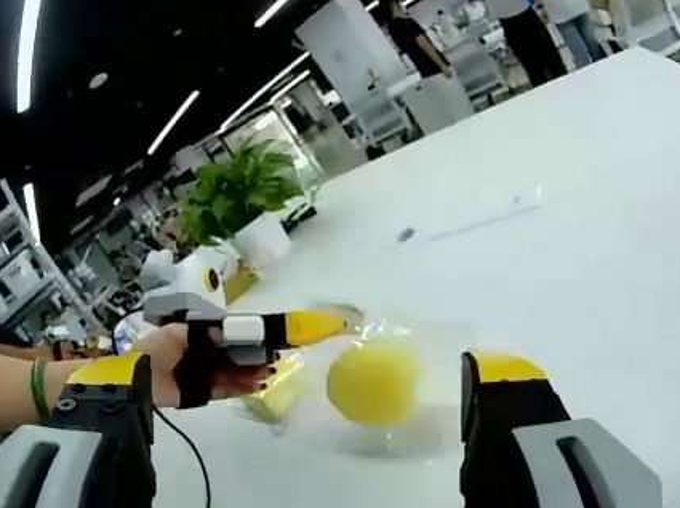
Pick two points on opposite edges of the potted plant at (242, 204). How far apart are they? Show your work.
Real size ≈ 28.5 cm
Edges: (229, 240), (266, 141)
Apparent size = √((266 - 229)² + (240 - 141)²) = 106 px
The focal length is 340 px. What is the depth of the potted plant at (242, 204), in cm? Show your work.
Distance = focal length · real size / apparent size = 340 · 28.5 / 106 = 91.4 cm
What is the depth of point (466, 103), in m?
2.631
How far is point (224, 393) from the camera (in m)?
0.280
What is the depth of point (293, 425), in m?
0.339
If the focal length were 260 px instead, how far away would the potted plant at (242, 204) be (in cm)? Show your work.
Distance = focal length · real size / apparent size = 260 · 28.5 / 106 = 69.9 cm
